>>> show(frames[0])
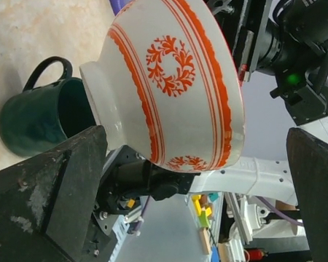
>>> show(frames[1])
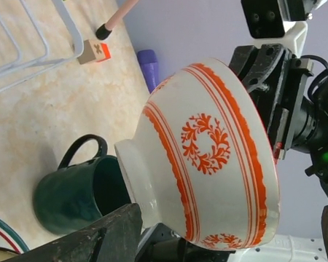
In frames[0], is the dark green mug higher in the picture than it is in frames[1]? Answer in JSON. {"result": "yes"}
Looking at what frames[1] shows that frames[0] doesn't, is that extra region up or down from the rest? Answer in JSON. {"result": "up"}
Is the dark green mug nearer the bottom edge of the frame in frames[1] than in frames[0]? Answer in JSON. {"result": "yes"}
